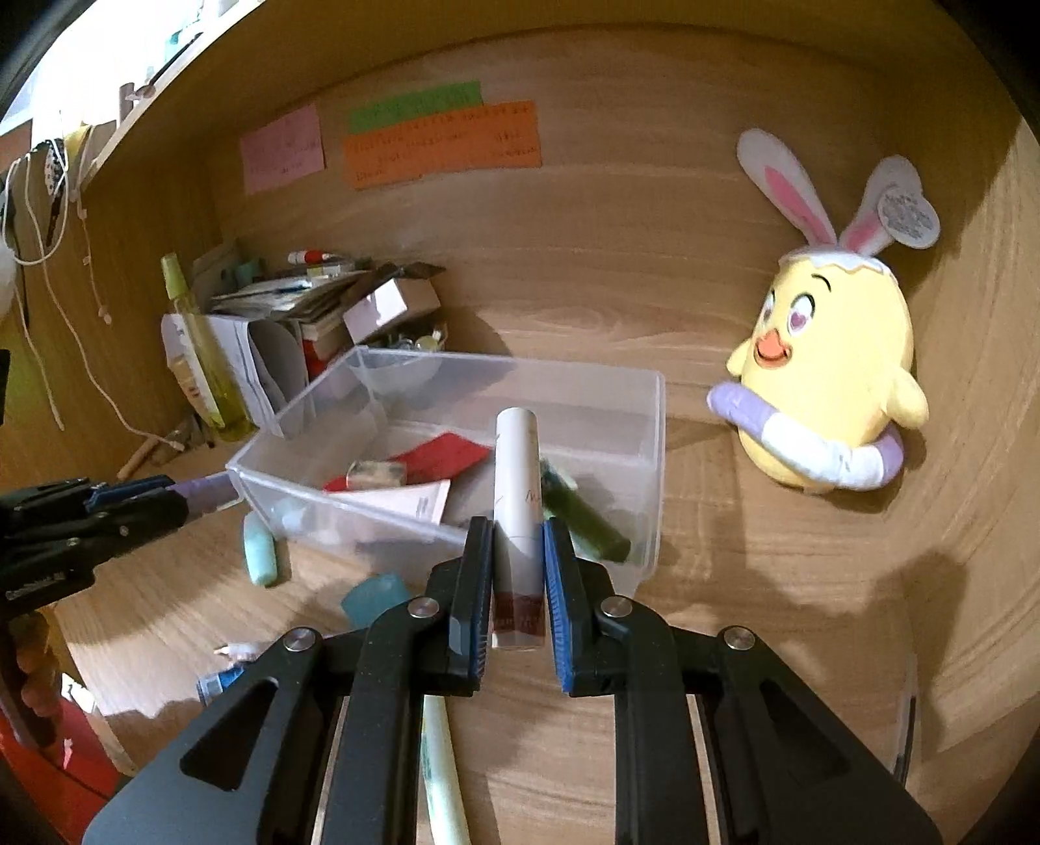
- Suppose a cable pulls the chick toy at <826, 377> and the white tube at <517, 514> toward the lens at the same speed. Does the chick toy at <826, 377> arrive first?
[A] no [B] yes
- A
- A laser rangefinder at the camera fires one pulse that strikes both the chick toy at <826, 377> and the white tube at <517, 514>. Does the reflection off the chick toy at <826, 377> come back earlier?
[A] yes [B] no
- B
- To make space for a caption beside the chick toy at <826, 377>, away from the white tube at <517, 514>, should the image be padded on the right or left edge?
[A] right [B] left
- A
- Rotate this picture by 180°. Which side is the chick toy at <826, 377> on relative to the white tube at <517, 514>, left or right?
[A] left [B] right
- A
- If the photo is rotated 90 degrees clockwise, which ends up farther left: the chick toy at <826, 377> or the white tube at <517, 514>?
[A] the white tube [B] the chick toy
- A
